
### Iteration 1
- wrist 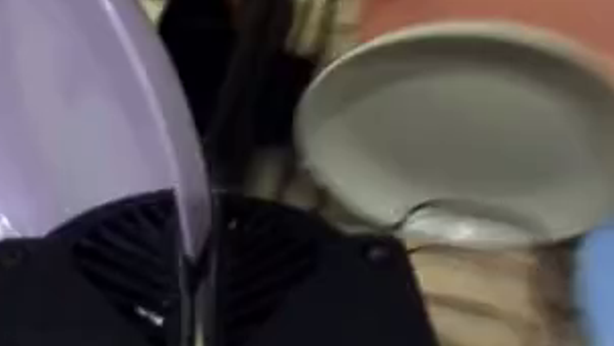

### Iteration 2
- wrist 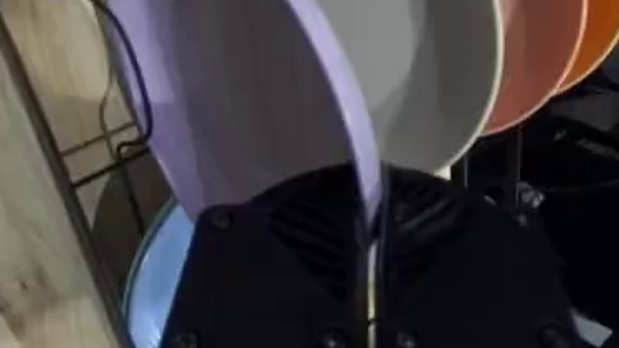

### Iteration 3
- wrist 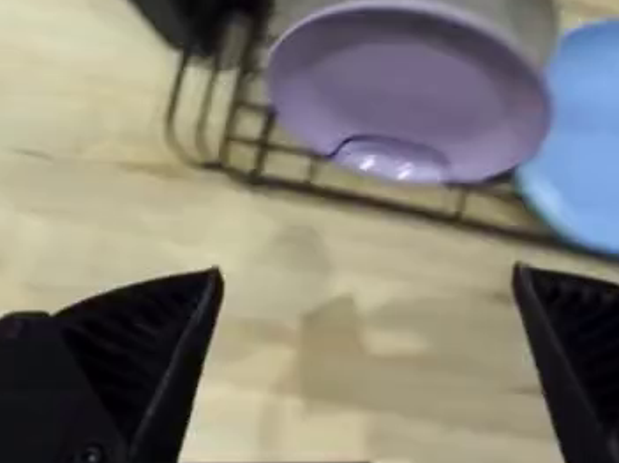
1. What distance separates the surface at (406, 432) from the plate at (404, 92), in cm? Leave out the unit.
23
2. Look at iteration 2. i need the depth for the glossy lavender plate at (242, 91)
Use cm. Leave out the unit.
23
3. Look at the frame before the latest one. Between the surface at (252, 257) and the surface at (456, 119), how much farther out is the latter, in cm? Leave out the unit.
11
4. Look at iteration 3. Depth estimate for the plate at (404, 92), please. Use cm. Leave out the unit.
39
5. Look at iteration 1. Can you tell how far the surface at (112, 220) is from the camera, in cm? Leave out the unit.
16
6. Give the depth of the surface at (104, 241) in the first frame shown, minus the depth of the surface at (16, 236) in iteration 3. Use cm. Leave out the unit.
-32
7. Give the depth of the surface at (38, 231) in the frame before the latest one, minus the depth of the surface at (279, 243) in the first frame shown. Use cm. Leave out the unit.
17
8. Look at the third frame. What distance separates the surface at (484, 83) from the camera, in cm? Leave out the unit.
36
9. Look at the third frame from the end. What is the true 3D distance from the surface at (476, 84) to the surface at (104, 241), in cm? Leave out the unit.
27
